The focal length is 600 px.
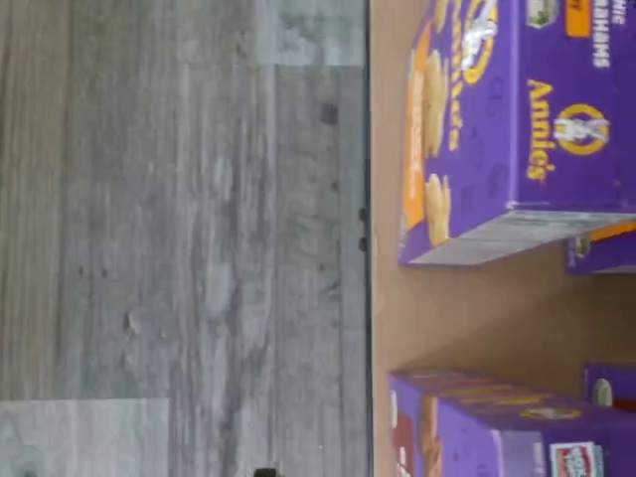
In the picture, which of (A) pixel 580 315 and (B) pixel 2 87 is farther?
(B) pixel 2 87

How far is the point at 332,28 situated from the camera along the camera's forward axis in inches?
18.40

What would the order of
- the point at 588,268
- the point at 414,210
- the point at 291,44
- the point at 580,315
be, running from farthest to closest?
the point at 291,44, the point at 580,315, the point at 588,268, the point at 414,210

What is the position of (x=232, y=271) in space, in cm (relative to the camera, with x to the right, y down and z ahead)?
(-7.0, 1.7, 44.1)

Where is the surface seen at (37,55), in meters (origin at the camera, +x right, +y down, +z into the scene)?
(-0.217, -0.146, 0.453)

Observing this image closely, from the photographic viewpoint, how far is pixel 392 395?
347 mm

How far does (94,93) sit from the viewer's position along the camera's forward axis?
0.451 m

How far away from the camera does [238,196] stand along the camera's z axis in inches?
17.63

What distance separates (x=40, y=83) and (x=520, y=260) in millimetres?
367

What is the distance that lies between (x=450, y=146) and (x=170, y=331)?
0.267 m

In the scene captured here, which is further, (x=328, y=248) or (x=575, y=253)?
(x=328, y=248)

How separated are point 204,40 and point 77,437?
30.5 cm

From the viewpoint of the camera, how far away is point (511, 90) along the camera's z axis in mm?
187

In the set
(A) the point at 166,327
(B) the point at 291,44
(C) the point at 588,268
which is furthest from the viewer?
(B) the point at 291,44

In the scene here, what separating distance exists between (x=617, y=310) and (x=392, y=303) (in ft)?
0.461

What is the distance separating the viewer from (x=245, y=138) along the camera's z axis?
0.453m

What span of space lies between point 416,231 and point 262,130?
188mm

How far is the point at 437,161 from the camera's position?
26.9 centimetres

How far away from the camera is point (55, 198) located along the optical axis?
441mm

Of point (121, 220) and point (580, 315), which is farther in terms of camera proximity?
point (121, 220)

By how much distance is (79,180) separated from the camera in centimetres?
44.3

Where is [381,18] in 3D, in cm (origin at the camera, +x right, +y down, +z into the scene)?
(3.6, -15.2, 39.7)

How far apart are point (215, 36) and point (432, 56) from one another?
0.753ft
